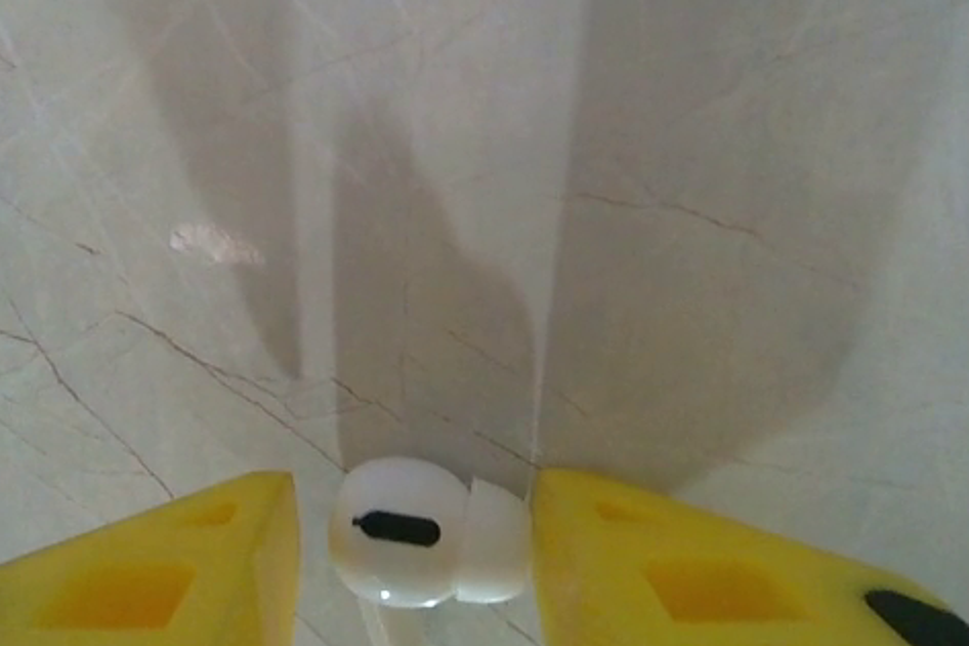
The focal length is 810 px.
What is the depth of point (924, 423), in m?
0.08
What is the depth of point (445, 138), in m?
0.08
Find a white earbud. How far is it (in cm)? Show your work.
Pixel: (416, 542)
Endpoints: (356, 594), (526, 518)
Apparent size = sqrt((526 - 356)^2 + (594 - 518)^2) = 186 px
Physical size: about 2.1 cm
Distance from the camera = focal length * physical size / apparent size = 810 * 2.1 / 186 = 9.1 cm
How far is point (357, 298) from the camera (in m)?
0.09
